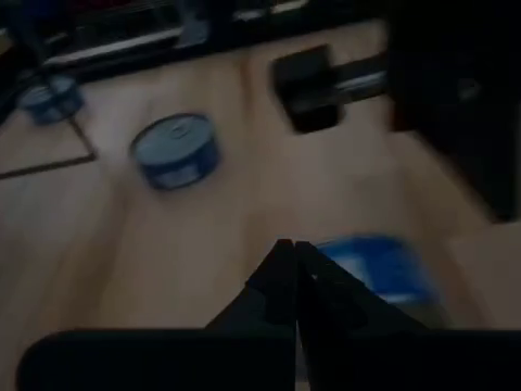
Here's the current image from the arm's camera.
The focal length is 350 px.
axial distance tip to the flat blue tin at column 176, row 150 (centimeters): 22.5
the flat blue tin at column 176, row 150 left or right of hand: left
